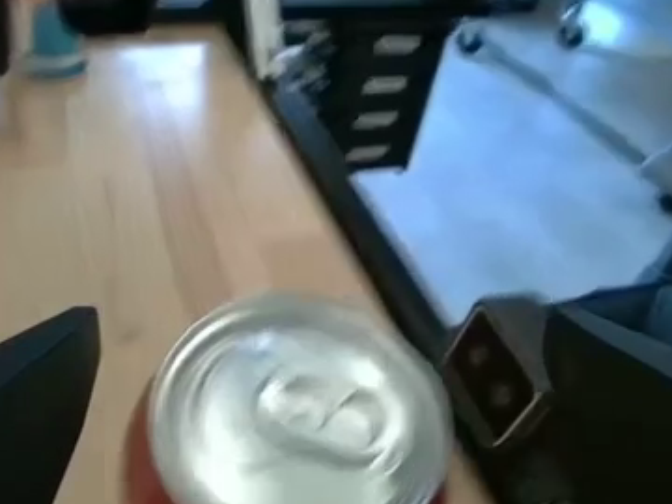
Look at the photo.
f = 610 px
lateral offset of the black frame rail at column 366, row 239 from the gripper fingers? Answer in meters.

right by 0.049

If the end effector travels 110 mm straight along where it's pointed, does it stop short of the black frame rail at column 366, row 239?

yes

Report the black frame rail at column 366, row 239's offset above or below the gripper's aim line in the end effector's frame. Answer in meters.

down by 0.067

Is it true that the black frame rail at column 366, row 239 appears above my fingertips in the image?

yes

